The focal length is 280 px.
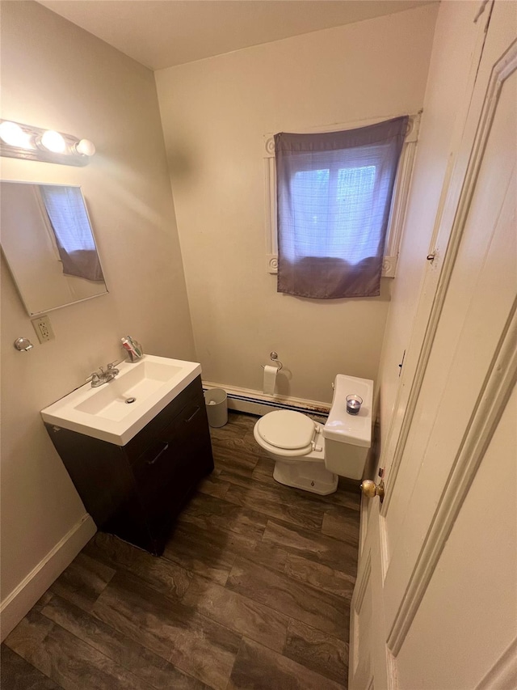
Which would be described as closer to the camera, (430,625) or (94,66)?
(430,625)

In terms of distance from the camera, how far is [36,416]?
4.03ft

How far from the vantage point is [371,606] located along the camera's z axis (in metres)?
0.80

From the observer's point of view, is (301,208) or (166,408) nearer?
(166,408)

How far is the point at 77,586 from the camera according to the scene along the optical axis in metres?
1.36

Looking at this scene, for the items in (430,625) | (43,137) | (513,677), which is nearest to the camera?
(513,677)

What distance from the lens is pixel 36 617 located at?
1259mm

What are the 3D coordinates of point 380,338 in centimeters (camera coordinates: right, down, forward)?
(82, -4, 183)

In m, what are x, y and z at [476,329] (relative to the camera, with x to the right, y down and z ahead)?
(0.26, -0.02, 0.33)

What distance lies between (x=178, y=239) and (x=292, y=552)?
213 centimetres

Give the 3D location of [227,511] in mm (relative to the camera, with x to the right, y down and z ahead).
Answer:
(-188, 1005, 1662)

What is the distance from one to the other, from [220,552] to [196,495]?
14.9 inches

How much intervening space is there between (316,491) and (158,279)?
1747 millimetres

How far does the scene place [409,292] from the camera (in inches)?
42.1

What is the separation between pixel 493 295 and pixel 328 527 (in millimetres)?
1676

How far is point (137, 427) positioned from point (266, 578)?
99 cm

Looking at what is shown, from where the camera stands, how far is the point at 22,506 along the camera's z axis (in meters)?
1.21

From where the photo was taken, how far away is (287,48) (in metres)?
1.40

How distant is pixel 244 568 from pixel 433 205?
1746mm

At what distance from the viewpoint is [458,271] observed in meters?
0.42

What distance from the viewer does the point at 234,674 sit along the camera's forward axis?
3.55 feet

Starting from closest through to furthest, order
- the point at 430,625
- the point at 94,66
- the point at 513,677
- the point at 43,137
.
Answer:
1. the point at 513,677
2. the point at 430,625
3. the point at 43,137
4. the point at 94,66
